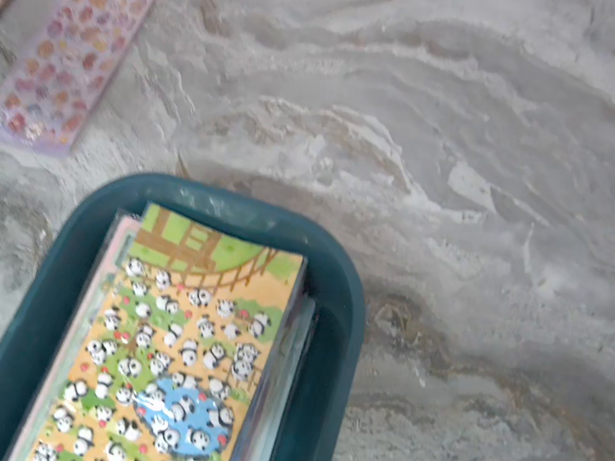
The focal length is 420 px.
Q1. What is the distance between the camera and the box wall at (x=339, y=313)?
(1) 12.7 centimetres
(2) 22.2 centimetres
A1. (2)

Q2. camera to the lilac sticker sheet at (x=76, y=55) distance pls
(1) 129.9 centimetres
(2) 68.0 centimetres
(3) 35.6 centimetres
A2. (3)

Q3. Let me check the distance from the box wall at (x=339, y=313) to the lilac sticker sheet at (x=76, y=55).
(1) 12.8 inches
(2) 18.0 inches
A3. (1)

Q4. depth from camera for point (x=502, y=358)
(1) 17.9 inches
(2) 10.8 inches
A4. (2)

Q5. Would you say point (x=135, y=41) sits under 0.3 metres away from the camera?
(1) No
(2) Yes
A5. (1)

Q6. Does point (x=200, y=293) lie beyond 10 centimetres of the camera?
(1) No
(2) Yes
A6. (2)

